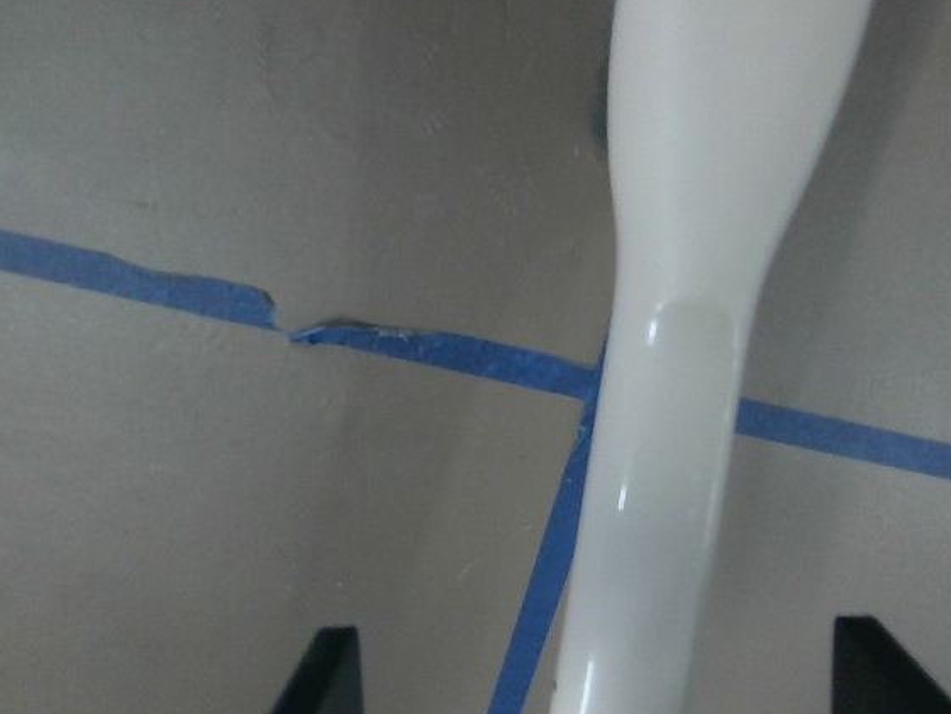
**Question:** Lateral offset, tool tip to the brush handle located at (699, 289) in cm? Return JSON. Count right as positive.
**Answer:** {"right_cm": 1.8}

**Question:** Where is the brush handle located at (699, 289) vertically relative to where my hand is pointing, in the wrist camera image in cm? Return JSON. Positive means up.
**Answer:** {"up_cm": 7.2}

